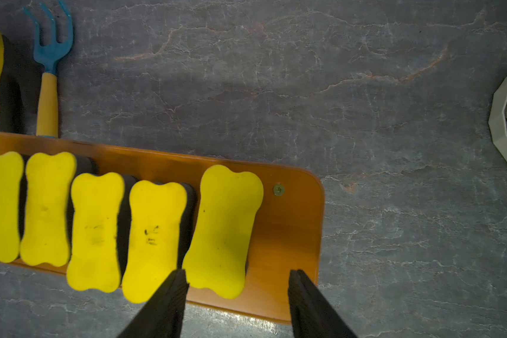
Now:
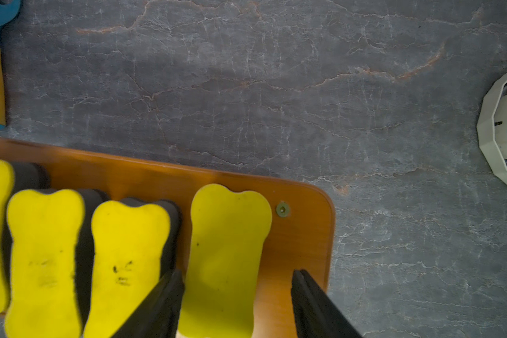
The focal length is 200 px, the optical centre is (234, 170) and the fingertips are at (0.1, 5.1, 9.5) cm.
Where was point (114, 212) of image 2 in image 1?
[146, 188]
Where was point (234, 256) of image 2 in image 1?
[234, 222]
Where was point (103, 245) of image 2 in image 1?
[137, 213]
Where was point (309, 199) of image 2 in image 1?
[301, 182]
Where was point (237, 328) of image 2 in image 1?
[232, 281]
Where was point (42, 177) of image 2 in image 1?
[93, 166]
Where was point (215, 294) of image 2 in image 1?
[215, 252]
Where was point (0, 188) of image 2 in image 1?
[67, 172]
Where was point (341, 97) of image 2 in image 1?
[345, 101]
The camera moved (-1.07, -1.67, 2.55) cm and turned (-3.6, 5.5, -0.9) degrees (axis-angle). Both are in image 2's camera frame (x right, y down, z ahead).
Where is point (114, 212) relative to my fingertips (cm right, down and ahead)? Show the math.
In image 1: (146, 188)
Lens distortion: small
With the camera's turn undone = (146, 188) rotated by (3.6, -5.5, 0.9) degrees = (122, 174)
Parallax in y = 174 - 212 = -38 px
Pixels from centre = 174 - 170 = 4 px
Depth = (focal length * move down - pixels from centre * move ahead) / parallax = (200 * (-1.67) - 4 * 2.55) / (-38) = (-334 - 10.2) / (-38) = -344.2 / (-38) = 9.1 cm
Right of the camera = (x - centre x) * depth / focal length = (114 - 234) * 9.1 / 200 = -5.5 cm
Down from the camera = (y - centre y) * depth / focal length = (212 - 170) * 9.1 / 200 = 1.9 cm
From the fingertips = (right, down, depth) - fingertips = (-5.5, 1.9, 9.1) - (0.1, 5.1, 9.5) = (-5.6, -3.2, -0.4) cm
Between the fingers? no
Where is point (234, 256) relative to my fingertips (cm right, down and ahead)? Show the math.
In image 1: (234, 222)
Lens distortion: small
With the camera's turn undone = (234, 222) rotated by (3.6, -5.5, 0.9) degrees = (214, 209)
Parallax in y = 209 - 256 = -47 px
Pixels from centre = 209 - 170 = 39 px
Depth = (focal length * move down - pixels from centre * move ahead) / parallax = (200 * (-1.67) - 39 * 2.55) / (-47) = (-334 - 99.45) / (-47) = -433.45 / (-47) = 9.2 cm
Right of the camera ≈ 0.0 cm
Down from the camera ≈ 3.7 cm
From the fingertips = (right, down, depth) - fingertips = (0.0, 3.7, 9.2) - (0.1, 5.1, 9.5) = (-0.1, -1.4, -0.3) cm
Between the fingers? maybe
